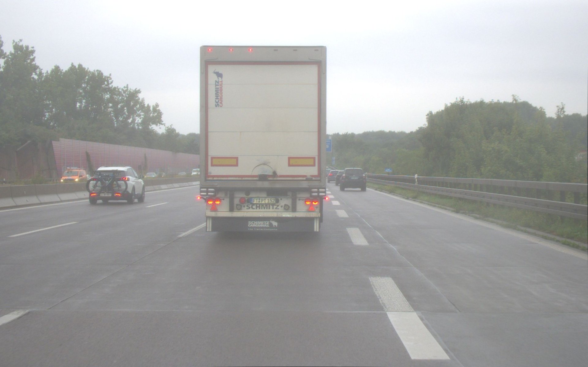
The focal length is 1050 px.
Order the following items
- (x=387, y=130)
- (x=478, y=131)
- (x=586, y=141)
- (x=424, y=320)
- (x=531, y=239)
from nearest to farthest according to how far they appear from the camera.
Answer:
(x=424, y=320), (x=387, y=130), (x=531, y=239), (x=586, y=141), (x=478, y=131)

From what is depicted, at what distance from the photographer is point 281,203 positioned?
807 inches

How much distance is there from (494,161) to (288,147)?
40.5 m

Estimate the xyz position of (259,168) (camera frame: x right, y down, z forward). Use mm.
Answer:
(-640, -227, 20562)

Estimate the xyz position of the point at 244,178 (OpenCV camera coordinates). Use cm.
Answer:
(-93, -2, 2057)

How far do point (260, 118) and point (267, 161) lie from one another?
83 centimetres

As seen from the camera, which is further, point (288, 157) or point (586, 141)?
point (586, 141)

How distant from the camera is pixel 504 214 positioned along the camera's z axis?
30.1 meters

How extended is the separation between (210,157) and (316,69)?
2689 millimetres

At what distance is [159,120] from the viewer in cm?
2043

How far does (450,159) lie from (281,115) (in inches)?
2378

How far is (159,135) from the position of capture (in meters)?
20.5

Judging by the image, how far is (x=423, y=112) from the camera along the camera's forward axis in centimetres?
2040

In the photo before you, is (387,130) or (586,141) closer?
(387,130)

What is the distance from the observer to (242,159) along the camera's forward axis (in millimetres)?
20549

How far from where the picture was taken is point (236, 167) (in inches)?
807

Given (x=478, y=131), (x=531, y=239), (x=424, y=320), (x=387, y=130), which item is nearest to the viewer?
(x=424, y=320)

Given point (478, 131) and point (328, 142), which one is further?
point (478, 131)

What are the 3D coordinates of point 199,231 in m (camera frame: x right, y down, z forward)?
(-2.12, 1.18, 24.14)

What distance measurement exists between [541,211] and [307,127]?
989 centimetres

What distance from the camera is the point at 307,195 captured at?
808 inches

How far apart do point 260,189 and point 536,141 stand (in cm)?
4086

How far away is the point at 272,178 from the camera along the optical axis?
20341 mm
